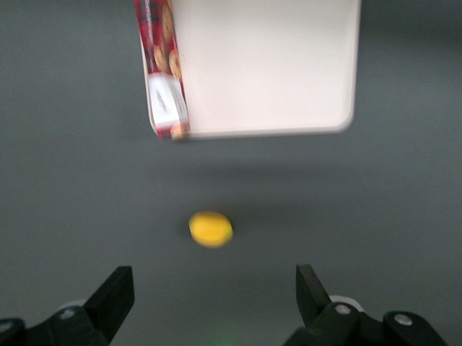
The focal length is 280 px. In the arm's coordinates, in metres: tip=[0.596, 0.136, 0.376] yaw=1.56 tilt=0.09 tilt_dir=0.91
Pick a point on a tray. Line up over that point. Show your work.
Tray: pixel (289, 72)
Spot straight below the gripper: (210, 160)
Offset right in the image ≈ 0.145 m
Offset up in the image ≈ 0.159 m
Image right, in the arm's axes = (cos(yaw), sin(yaw)) = (cos(1.56), sin(1.56)) = (0.011, 1.000)
Image up, in the arm's axes = (-sin(yaw), cos(yaw)) = (-1.000, 0.011)
Move = offset right × image right + offset up × image up = 0.145 × (0.011, 1.000) + 0.159 × (-1.000, 0.011) = (-0.157, 0.147) m
Target = tip + move = (0.596, 0.136) + (-0.157, 0.147) = (0.439, 0.283) m
Length of the move = √((-0.157)² + 0.147²) = 0.215 m
Lined up to begin with (within 0.02 m)? 0.215 ≥ 0.02, so no
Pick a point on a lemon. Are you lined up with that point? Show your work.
Lemon: pixel (210, 229)
Spot straight below the gripper: (210, 160)
Offset right in the image ≈ -0.004 m
Offset up in the image ≈ -0.129 m
Image right, in the arm's axes = (cos(yaw), sin(yaw)) = (cos(1.56), sin(1.56)) = (0.011, 1.000)
Image up, in the arm's axes = (-sin(yaw), cos(yaw)) = (-1.000, 0.011)
Move = offset right × image right + offset up × image up = -0.004 × (0.011, 1.000) + (-0.129) × (-1.000, 0.011) = (0.129, -0.005) m
Target = tip + move = (0.596, 0.136) + (0.129, -0.005) = (0.725, 0.131) m
Length of the move = √(0.129² + (-0.005)²) = 0.129 m
Lined up (within 0.02 m)? 0.129 ≥ 0.02, so no
